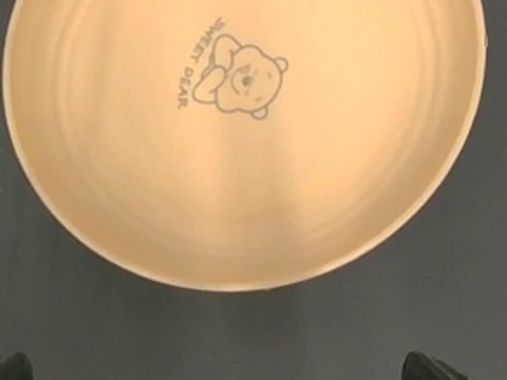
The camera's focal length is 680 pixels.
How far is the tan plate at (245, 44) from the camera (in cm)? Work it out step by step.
True size: about 19.6 cm
Edges: (4, 71), (481, 71)
Size in the image = 481 - 4 = 477 px
Distance from the camera = focal length * true size / size in the image = 680 * 19.6 / 477 = 27.9 cm
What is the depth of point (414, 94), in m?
0.284
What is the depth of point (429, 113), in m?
0.278
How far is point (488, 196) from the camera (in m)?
0.293
